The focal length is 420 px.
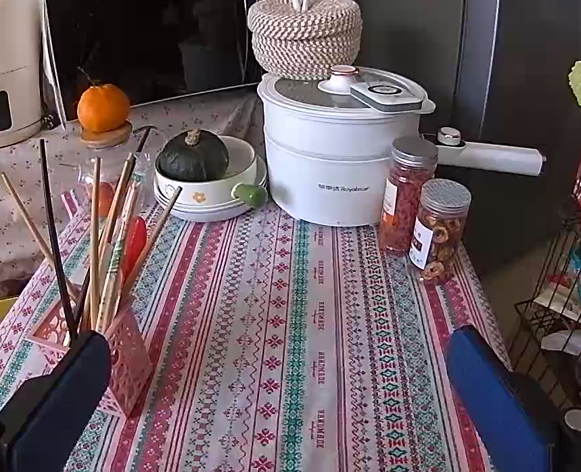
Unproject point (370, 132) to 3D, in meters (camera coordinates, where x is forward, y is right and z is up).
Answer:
(0.480, 0.096, 0.122)

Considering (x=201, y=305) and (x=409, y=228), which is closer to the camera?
(x=201, y=305)

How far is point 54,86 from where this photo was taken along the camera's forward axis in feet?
1.963

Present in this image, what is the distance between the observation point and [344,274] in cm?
51.4

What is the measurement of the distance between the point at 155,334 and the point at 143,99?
43.8 centimetres

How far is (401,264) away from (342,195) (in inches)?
4.67

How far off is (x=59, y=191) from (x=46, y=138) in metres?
0.106

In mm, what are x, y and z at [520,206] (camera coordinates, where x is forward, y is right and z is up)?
(836, 518, 61)

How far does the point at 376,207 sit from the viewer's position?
0.553 metres

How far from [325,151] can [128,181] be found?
26.1 centimetres

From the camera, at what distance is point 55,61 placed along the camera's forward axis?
0.557m

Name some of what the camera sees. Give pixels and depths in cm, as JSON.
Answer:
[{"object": "bowl", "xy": [213, 184], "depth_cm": 54.5}, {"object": "dark green squash", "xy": [194, 156], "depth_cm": 56.1}, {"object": "white pot", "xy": [341, 157], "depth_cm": 50.3}, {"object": "woven basket", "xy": [304, 31], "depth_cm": 49.7}]

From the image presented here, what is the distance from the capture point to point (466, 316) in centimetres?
44.9

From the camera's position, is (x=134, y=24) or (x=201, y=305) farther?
(x=134, y=24)

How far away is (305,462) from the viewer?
318 millimetres

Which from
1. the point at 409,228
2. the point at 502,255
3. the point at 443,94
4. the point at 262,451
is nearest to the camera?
the point at 262,451

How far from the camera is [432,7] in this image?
62.1 centimetres

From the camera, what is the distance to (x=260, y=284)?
499 millimetres
